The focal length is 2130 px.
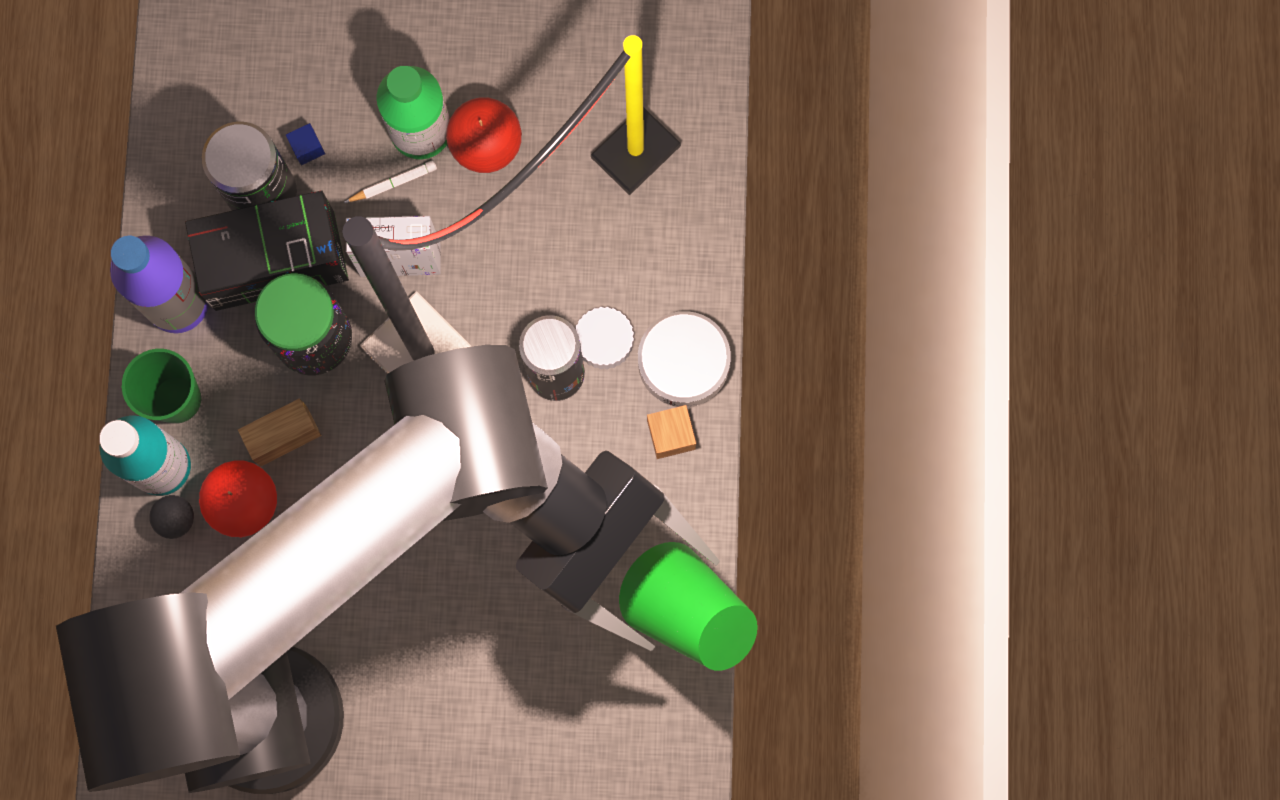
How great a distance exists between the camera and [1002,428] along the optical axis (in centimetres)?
180.4

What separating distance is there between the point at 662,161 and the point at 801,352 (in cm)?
94.7

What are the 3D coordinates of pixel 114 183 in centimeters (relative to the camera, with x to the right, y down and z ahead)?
(-73.1, -30.1, 296.3)

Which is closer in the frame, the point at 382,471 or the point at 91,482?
the point at 382,471

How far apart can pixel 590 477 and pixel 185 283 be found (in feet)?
1.448

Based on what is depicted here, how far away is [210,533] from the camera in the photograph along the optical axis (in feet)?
6.404

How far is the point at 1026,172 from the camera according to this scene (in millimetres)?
2957

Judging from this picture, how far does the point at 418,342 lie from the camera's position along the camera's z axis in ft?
6.156

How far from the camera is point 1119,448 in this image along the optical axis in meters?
2.887

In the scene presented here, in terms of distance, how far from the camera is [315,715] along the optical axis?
188.7 centimetres

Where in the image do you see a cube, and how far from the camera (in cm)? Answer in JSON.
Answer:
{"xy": [671, 432], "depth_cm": 192.9}

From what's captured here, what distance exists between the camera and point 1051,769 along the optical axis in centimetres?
281.1

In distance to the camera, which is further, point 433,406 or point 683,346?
point 683,346

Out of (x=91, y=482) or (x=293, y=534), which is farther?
(x=91, y=482)

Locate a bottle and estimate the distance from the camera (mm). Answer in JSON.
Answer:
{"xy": [413, 111], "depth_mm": 1906}

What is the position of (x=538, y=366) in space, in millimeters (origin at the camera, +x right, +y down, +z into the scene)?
(-88, -29, 1841)

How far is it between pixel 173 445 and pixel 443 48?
1.512ft

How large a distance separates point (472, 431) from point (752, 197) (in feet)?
4.719

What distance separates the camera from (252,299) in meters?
1.979
